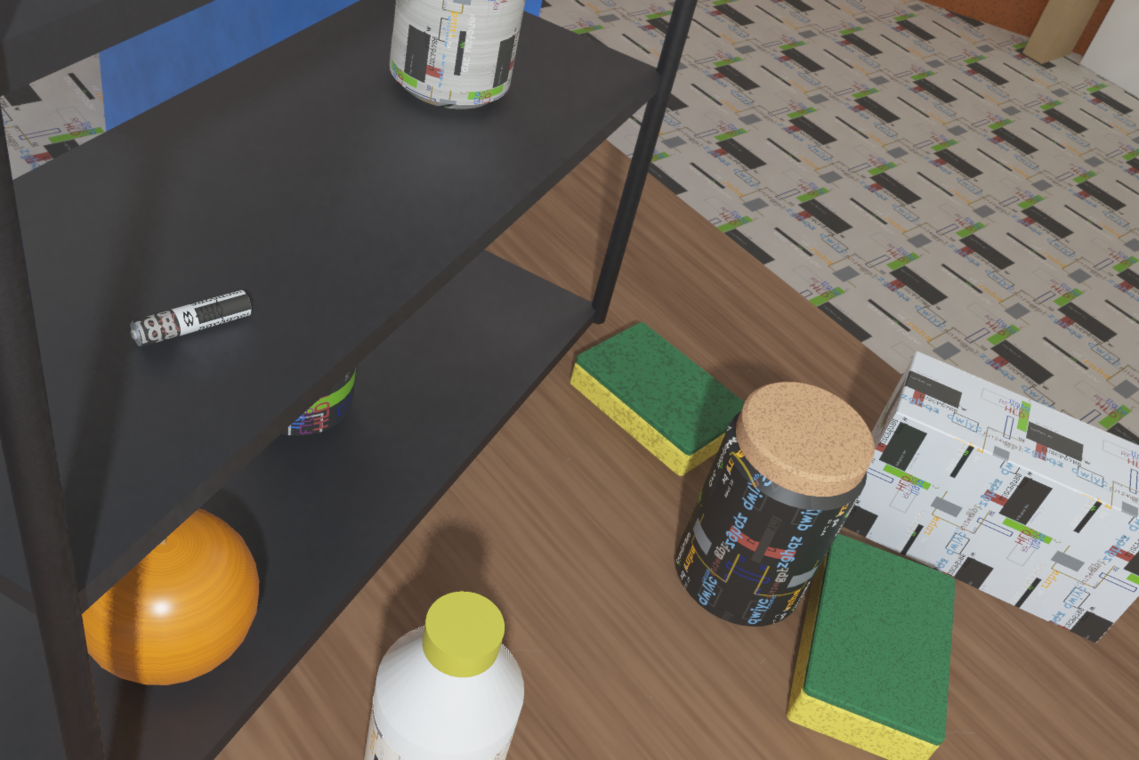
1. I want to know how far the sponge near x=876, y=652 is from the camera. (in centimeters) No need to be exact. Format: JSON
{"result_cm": 59}
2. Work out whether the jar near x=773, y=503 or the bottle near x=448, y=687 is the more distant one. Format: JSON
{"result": "jar"}
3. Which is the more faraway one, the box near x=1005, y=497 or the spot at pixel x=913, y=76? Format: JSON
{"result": "spot at pixel x=913, y=76"}
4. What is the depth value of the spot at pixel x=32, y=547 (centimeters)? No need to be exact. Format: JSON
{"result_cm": 31}
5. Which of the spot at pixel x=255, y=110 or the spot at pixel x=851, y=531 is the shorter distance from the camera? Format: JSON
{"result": "spot at pixel x=255, y=110"}
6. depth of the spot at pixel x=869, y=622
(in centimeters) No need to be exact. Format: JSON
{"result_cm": 61}
